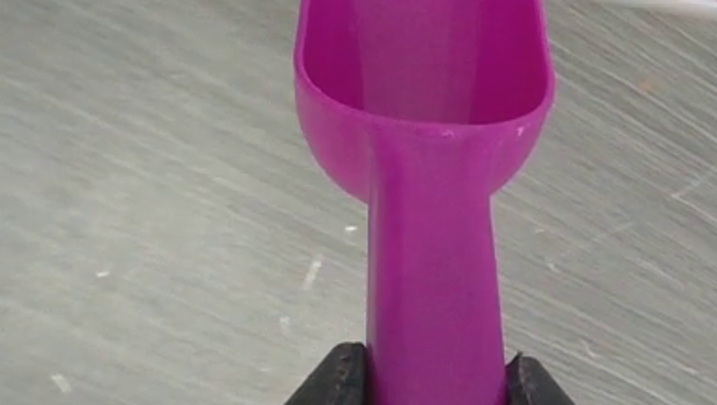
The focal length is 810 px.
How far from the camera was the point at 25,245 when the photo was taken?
1.113ft

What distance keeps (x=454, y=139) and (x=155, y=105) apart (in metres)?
0.22

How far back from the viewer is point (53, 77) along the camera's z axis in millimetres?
329

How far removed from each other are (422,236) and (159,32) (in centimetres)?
23.0

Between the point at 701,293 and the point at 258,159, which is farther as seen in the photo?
the point at 701,293

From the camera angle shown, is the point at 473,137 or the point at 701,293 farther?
the point at 701,293

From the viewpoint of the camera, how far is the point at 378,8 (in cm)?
17.0

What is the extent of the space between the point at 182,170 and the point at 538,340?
0.18 meters

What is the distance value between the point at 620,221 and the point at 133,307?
0.22 metres

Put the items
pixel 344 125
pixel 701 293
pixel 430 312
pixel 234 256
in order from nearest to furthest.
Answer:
pixel 430 312, pixel 344 125, pixel 234 256, pixel 701 293

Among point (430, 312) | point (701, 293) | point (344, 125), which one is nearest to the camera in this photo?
point (430, 312)

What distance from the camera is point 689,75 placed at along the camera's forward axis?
0.36m

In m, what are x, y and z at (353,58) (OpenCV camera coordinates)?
(0.000, -0.028, 0.165)

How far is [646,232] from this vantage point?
37.5cm

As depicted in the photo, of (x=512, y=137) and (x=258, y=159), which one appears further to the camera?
(x=258, y=159)

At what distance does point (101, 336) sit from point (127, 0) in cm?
13.7

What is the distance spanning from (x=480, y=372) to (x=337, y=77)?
72 millimetres

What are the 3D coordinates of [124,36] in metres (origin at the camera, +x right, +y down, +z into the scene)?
(-0.089, -0.063, 0.330)

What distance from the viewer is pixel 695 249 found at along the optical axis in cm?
38.1

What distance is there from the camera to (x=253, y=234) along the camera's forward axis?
1.151 ft

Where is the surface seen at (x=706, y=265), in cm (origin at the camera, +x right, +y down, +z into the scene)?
(17.3, 3.1, 38.3)

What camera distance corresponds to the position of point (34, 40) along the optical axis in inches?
12.84

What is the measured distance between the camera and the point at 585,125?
36.2 cm
